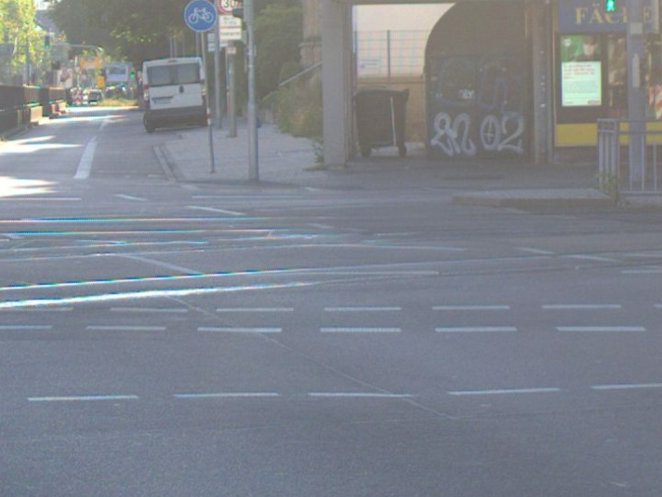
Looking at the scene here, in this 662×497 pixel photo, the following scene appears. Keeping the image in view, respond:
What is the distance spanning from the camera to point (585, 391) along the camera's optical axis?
15.7 meters

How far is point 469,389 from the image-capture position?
15.9 meters

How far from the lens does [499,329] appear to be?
1896cm

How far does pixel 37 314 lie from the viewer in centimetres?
2032

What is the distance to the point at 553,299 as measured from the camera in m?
21.2

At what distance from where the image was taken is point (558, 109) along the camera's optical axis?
5942 cm

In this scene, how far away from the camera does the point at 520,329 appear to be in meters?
19.0

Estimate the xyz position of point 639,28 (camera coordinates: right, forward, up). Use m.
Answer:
(5.15, 53.60, 3.66)

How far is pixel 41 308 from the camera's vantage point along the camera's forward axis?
67.5 feet

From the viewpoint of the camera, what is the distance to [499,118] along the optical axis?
58.6 metres
